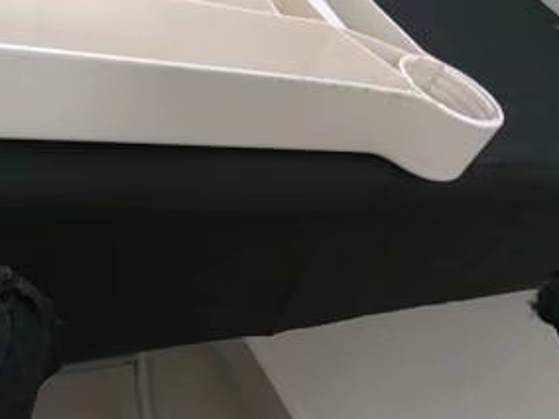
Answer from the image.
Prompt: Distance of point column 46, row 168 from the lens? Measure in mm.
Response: 245

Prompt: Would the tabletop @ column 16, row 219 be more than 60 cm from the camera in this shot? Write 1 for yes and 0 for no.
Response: 0

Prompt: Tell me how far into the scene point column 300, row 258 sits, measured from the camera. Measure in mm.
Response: 339

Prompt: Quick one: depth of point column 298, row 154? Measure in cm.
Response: 31.4

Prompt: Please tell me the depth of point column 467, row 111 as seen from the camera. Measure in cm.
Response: 36.2

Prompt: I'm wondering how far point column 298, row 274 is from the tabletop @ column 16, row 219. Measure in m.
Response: 0.137

